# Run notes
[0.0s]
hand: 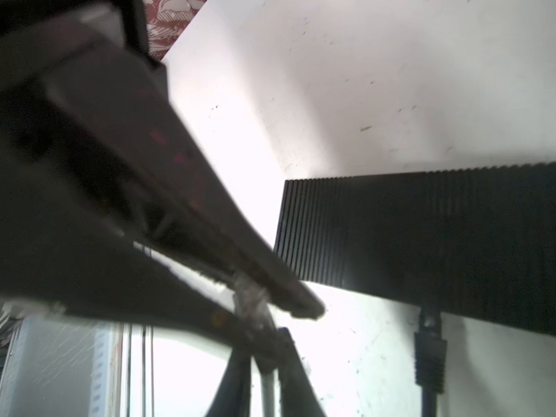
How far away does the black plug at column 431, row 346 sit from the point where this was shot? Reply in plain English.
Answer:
Estimated at 11.7 centimetres.
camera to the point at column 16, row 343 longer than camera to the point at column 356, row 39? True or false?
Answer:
true
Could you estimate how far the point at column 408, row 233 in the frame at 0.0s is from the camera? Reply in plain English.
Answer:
The depth is 12.7 centimetres.
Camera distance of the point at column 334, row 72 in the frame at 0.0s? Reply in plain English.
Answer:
21.6 centimetres, roughly.
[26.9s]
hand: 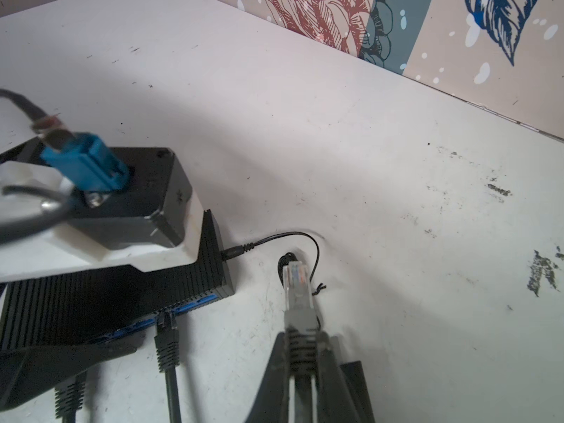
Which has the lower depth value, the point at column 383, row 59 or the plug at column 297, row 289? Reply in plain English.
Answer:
Going with the plug at column 297, row 289.
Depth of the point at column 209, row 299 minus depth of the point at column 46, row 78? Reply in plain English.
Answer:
-15.9 centimetres, approximately.
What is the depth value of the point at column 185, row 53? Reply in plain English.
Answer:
38.7 centimetres, roughly.
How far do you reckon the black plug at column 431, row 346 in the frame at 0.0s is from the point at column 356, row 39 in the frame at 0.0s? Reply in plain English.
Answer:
About 22.4 centimetres, straight-line.
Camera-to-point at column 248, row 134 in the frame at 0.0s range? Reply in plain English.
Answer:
About 25.8 centimetres from the camera.
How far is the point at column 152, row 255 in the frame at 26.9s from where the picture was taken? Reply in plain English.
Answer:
Somewhere near 9.7 centimetres.
